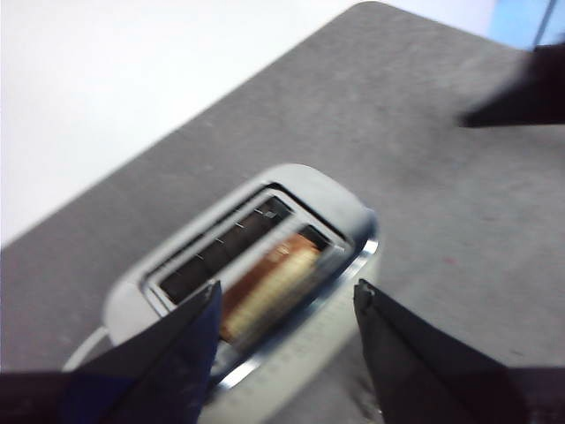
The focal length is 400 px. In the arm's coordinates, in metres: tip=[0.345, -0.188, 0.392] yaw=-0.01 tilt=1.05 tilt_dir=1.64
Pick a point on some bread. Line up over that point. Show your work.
Bread: pixel (269, 286)
Where the gripper would land: below the picture
Error right in the picture: about -0.043 m
Error up in the picture: about 0.100 m
Picture right, in the arm's axes = (cos(yaw), sin(yaw)) = (cos(-0.01), sin(-0.01)) = (1.000, -0.010)
Picture up, in the arm's axes = (-sin(yaw), cos(yaw)) = (0.010, 1.000)
Move = error right * picture right + error up * picture up = -0.043 * (1.000, -0.010) + 0.100 * (0.010, 1.000) = (-0.042, 0.100) m
New position = tip + move = (0.345, -0.188) + (-0.042, 0.100) = (0.303, -0.088) m
Length of the move = sqrt((-0.042)^2 + 0.100^2) = 0.108 m
Already lined up (within 0.02 m)? 0.108 >= 0.02, so no
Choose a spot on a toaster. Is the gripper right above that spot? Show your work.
Toaster: pixel (349, 216)
Where the gripper would land: below the picture
Error right in the picture: about 0.030 m
Error up in the picture: about 0.176 m
Picture right, in the arm's axes = (cos(yaw), sin(yaw)) = (cos(-0.01), sin(-0.01)) = (1.000, -0.010)
Picture up, in the arm's axes = (-sin(yaw), cos(yaw)) = (0.010, 1.000)
Move = error right * picture right + error up * picture up = 0.030 * (1.000, -0.010) + 0.176 * (0.010, 1.000) = (0.032, 0.176) m
New position = tip + move = (0.345, -0.188) + (0.032, 0.176) = (0.377, -0.012) m
Length of the move = sqrt(0.032^2 + 0.176^2) = 0.179 m
Lined up (within 0.02 m)? 0.179 >= 0.02, so no
